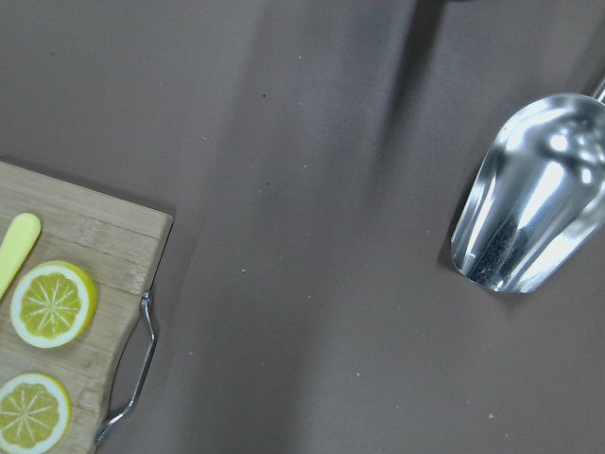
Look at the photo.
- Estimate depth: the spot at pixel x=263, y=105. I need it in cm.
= 36.0
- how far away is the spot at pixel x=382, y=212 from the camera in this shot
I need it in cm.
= 34.7
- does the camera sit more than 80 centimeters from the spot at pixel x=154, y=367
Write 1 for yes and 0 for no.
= 0
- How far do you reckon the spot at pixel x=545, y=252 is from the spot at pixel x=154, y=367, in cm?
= 30.7
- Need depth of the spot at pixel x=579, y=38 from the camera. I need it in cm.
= 35.8
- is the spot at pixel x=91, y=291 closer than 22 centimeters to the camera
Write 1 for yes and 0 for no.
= 0
